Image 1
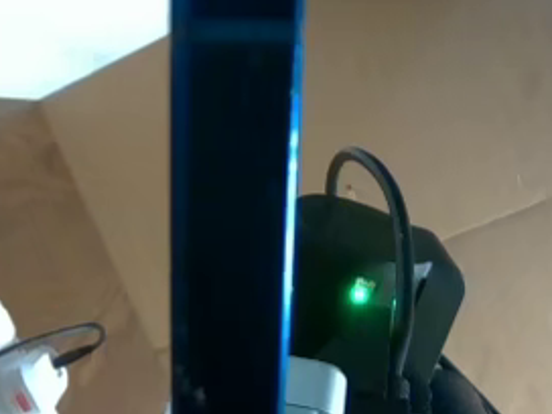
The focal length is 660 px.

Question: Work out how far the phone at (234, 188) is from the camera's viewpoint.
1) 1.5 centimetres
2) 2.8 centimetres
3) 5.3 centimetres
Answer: 3)

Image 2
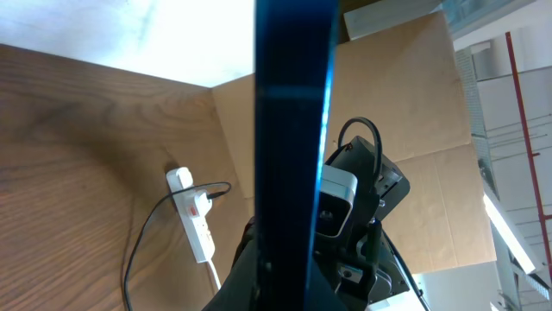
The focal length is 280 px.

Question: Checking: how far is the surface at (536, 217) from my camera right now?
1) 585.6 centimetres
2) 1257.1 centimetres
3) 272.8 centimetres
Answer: 3)

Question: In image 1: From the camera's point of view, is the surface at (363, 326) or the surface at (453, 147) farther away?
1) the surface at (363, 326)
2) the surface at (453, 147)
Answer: 2)

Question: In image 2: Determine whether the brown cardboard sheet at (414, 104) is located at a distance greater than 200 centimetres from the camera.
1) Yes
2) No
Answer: 2)

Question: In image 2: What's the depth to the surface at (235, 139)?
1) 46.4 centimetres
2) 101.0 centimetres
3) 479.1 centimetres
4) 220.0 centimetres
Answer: 2)

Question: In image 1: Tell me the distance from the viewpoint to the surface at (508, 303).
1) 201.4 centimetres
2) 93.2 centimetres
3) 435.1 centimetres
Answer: 2)

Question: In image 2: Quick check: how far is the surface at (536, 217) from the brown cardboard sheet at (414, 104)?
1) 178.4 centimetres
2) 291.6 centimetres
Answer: 2)

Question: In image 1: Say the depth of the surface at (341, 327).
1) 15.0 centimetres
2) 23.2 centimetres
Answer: 2)

